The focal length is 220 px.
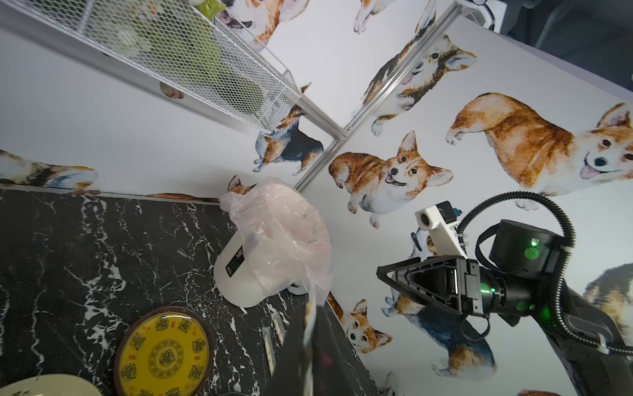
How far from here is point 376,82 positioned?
785 millimetres

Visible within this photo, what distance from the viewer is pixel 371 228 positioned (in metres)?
0.807

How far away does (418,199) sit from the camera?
73.4cm

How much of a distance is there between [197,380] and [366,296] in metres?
0.571

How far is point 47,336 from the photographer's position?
30.0 centimetres

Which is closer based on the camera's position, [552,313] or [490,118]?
[552,313]

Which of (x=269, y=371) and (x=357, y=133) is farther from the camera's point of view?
(x=357, y=133)

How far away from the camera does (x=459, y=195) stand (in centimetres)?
67.4

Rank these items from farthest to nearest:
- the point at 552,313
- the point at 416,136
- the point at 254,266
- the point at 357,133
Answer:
the point at 357,133, the point at 416,136, the point at 254,266, the point at 552,313

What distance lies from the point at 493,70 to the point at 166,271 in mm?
1011

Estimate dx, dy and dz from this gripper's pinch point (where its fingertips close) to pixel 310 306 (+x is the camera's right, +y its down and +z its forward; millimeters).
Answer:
(0, -10, -10)

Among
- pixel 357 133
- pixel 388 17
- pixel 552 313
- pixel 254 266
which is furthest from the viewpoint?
pixel 357 133

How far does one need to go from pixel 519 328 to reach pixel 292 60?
86.6cm

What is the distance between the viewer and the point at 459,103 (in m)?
0.702

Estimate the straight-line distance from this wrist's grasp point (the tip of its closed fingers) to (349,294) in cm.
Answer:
80.1

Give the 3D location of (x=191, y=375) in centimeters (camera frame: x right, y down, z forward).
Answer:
(-20.1, 28.9, 37.5)

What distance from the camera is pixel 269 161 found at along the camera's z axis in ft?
2.556

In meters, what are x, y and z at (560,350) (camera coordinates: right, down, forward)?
(0.333, 0.195, 0.293)

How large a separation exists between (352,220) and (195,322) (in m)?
0.587

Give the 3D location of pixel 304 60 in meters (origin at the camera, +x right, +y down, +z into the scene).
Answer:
(-0.014, -0.324, 0.576)

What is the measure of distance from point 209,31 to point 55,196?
16.68 inches

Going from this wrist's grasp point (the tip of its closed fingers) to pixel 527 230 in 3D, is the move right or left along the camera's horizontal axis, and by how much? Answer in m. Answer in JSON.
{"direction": "right", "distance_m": 0.287}

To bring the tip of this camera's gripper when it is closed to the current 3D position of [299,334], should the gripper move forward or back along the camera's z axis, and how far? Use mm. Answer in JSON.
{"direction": "back", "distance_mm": 19}

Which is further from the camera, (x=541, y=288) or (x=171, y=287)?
(x=171, y=287)

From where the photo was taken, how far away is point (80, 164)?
0.459 m

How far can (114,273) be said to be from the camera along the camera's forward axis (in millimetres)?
402

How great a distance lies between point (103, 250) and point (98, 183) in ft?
0.570
